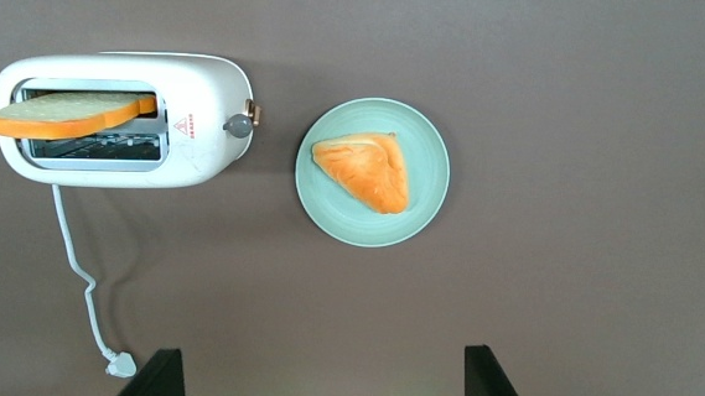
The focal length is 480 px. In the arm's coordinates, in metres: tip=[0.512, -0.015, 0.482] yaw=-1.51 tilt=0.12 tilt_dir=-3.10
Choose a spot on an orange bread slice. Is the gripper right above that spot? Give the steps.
Orange bread slice: at (366, 162)
Going straight down, the gripper lands at: (352, 128)
Offset right in the image ≈ 0.017 m
Offset up in the image ≈ -0.037 m
Image right, in the arm's axes = (cos(yaw), sin(yaw)) = (cos(-1.51), sin(-1.51)) = (0.061, -0.998)
Image up, in the arm's axes = (-sin(yaw), cos(yaw)) = (0.998, 0.061)
Move = offset right · image right + offset up · image up = 0.017 · (0.061, -0.998) + (-0.037) · (0.998, 0.061) = (-0.036, -0.019) m
New position = tip + move = (0.512, -0.015) + (-0.036, -0.019) = (0.476, -0.034) m
Distance to move = √((-0.036)² + (-0.019)²) = 0.041 m
Lined up (within 0.02 m)? 0.041 ≥ 0.02, so no
